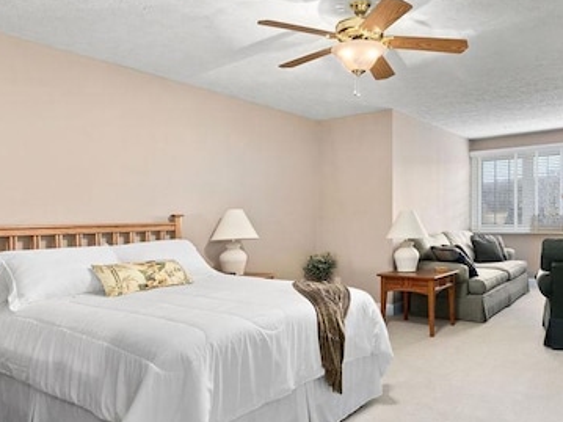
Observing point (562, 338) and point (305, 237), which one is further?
point (305, 237)

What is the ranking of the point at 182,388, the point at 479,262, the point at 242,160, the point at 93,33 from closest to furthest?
the point at 182,388
the point at 93,33
the point at 242,160
the point at 479,262

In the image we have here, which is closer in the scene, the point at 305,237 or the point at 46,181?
the point at 46,181

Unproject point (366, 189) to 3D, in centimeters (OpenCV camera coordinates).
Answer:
(103, -26, 565)

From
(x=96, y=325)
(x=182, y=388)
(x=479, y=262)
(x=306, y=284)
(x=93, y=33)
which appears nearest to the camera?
(x=182, y=388)

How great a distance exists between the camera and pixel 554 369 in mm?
3237

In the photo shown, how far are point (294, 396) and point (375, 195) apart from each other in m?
3.56

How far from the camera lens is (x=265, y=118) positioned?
544cm

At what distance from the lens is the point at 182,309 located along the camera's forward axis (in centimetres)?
245

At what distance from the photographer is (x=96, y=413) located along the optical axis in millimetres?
2057

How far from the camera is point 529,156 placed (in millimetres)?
7215

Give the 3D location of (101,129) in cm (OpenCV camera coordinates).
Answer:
(-139, -63, 409)

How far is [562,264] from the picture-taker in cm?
362

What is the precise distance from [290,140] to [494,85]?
7.76 ft

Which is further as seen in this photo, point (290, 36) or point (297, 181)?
point (297, 181)

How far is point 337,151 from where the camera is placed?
5956 millimetres

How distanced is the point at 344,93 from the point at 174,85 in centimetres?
161

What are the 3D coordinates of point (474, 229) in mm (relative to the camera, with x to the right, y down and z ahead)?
(3296, 319, 7717)

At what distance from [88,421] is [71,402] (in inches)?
5.0

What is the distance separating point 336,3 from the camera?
9.58 feet

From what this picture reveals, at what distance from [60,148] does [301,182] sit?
2771mm

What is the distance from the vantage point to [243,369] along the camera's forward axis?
2080 mm

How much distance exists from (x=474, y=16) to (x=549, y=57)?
3.83ft
